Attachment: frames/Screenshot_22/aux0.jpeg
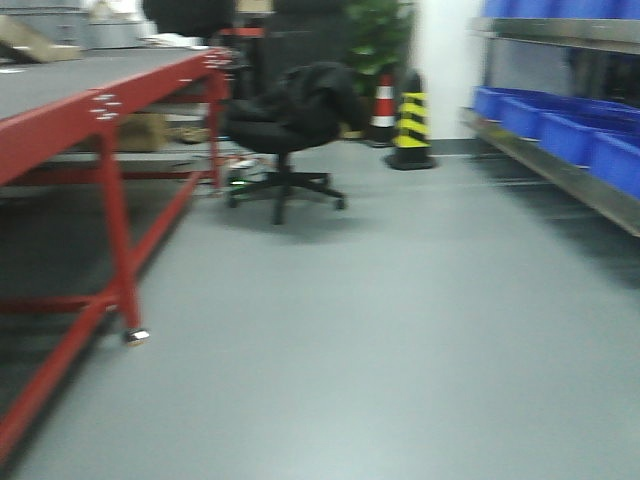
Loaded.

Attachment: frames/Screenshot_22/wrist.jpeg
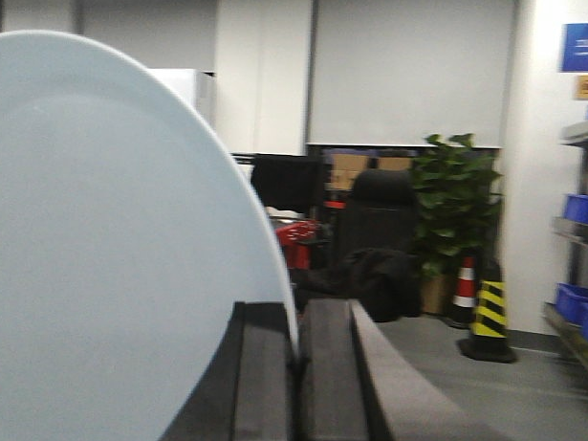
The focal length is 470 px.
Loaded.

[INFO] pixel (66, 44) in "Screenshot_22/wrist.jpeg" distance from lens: 145 mm
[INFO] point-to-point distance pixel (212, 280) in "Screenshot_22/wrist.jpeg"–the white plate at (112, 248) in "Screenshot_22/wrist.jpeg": 37 mm
